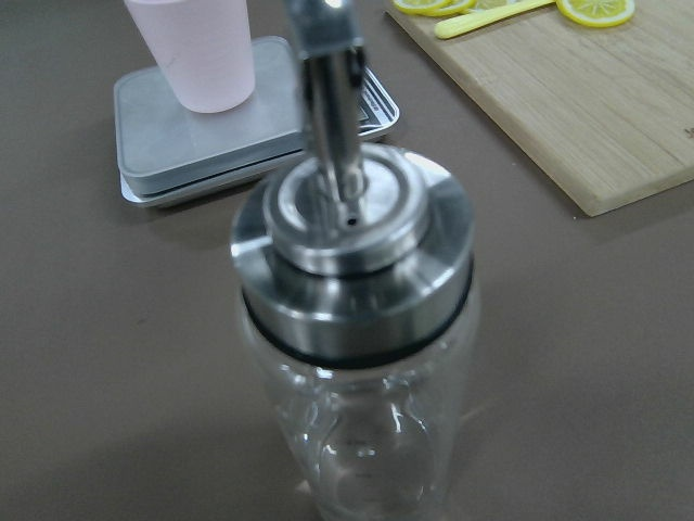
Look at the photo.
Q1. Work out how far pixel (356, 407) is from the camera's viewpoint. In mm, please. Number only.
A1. 118

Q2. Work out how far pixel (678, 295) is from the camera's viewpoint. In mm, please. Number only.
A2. 269

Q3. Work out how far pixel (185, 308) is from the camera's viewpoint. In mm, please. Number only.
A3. 300

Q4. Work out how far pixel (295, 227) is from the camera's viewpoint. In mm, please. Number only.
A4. 95

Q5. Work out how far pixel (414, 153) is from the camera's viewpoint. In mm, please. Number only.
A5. 367

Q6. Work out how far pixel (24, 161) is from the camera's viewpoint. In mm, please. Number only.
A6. 414

